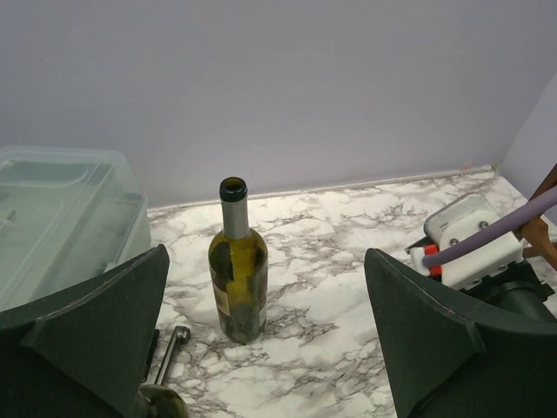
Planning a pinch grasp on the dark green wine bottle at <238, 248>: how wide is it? 2.7 inches.
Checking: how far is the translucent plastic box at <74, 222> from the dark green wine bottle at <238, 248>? 8.3 inches.
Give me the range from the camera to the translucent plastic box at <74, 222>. 16.5 inches.
